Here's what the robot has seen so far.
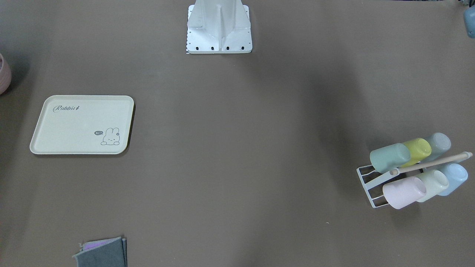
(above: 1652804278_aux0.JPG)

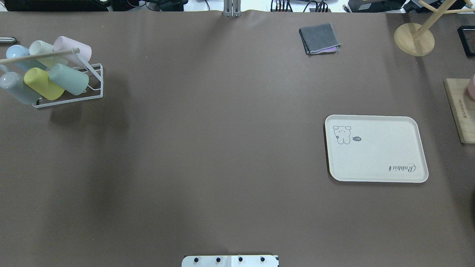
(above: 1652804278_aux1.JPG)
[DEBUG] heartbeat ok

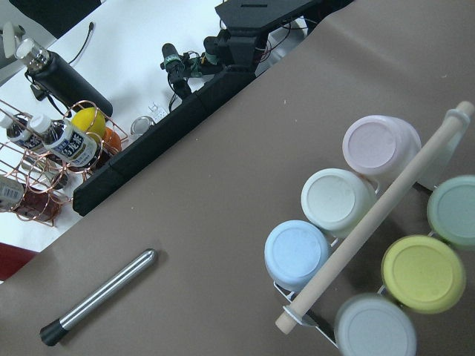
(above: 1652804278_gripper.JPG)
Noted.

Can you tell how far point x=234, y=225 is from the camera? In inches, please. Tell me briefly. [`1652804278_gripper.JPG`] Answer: That's 20.2 inches.
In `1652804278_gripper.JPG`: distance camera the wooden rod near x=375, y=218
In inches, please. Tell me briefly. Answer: Somewhere near 11.3 inches.
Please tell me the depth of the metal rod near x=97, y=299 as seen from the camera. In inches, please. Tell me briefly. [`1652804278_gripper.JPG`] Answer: Roughly 20.3 inches.
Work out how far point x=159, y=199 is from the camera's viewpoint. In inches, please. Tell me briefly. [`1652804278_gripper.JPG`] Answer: 22.5 inches or so.
